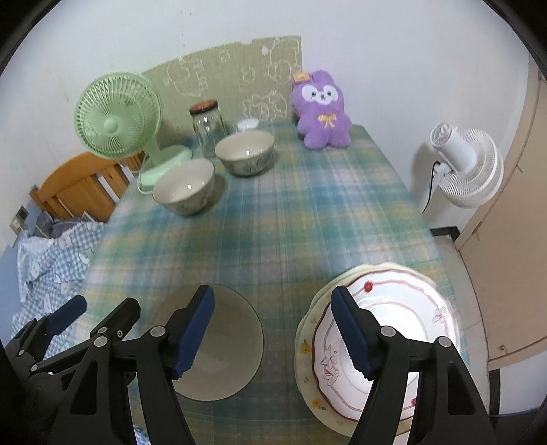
* **the surface at x=172, y=376 distance from viewpoint:** 0.06m
* **which nearer the surface at x=142, y=172 vs the surface at x=254, y=291:** the surface at x=254, y=291
* **the surface at x=208, y=107 z distance from camera:** 0.41m
